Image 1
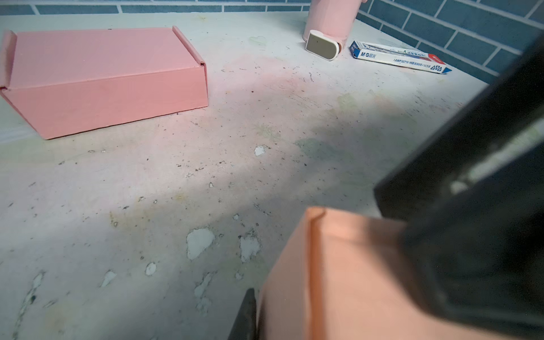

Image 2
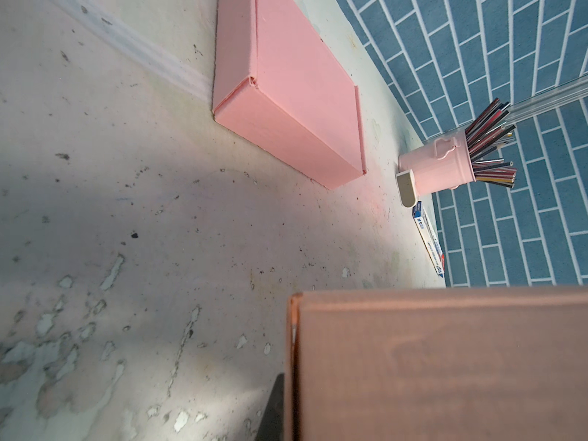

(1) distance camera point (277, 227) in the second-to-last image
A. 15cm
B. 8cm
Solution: A. 15cm
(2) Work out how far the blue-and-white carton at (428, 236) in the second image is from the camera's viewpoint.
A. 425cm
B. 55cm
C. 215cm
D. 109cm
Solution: B. 55cm
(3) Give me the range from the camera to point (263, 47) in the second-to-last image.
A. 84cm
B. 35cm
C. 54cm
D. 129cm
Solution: B. 35cm
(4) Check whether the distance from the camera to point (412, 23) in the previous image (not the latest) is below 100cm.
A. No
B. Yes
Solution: B. Yes
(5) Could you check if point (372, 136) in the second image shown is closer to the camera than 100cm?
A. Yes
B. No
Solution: A. Yes
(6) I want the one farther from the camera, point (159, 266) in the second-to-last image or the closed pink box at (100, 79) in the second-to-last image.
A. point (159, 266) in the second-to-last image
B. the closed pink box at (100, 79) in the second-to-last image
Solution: B. the closed pink box at (100, 79) in the second-to-last image
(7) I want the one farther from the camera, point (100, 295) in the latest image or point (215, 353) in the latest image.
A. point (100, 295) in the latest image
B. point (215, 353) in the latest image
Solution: B. point (215, 353) in the latest image
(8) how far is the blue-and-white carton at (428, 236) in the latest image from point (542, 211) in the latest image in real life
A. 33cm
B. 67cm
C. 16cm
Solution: A. 33cm
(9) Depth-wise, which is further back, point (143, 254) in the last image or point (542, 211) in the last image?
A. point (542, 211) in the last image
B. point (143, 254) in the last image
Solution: A. point (542, 211) in the last image
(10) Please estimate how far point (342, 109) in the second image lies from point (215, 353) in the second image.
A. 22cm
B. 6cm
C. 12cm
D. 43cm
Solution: A. 22cm
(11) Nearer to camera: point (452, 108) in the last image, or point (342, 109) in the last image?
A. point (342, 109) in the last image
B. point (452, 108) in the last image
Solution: A. point (342, 109) in the last image
